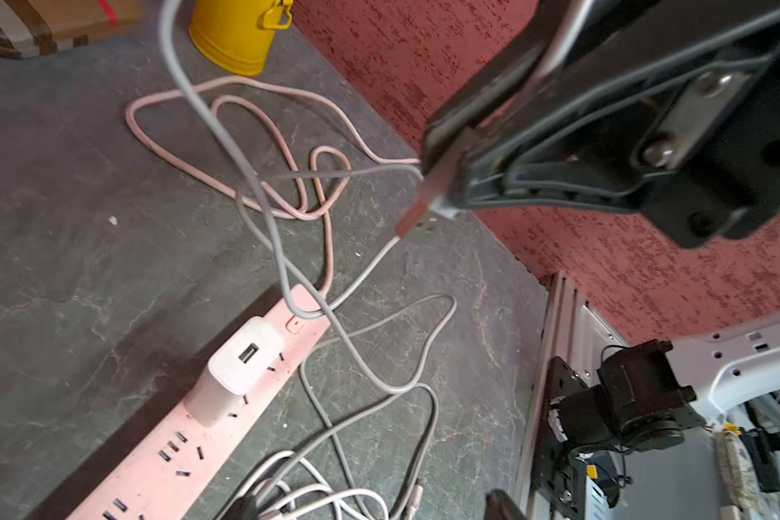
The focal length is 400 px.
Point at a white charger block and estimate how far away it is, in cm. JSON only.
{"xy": [251, 350], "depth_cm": 22.6}
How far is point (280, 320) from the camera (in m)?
0.315
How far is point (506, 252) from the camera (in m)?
0.651
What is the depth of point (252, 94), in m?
0.482
